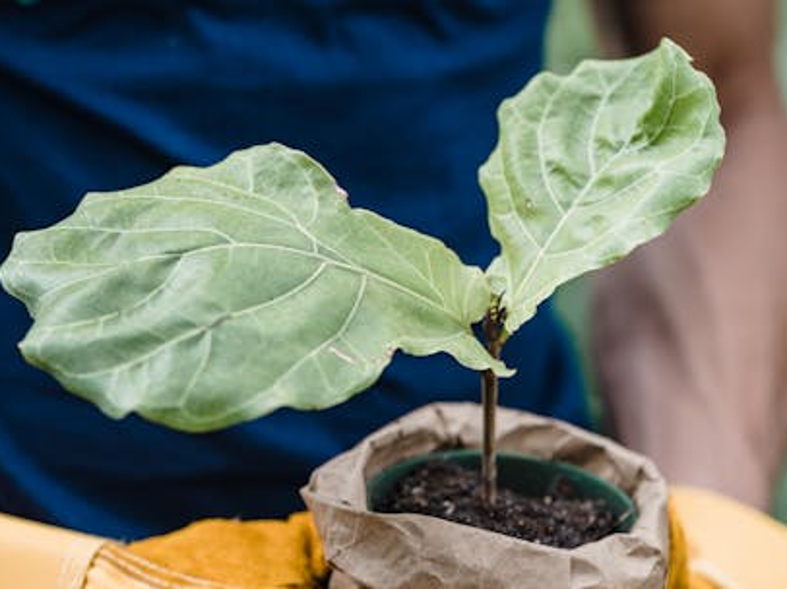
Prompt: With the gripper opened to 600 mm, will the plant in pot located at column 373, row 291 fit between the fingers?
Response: yes

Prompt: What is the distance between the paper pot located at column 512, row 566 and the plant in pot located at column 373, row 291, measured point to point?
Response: 126 mm

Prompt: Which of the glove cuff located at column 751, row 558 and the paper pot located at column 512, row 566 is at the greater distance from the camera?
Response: the glove cuff

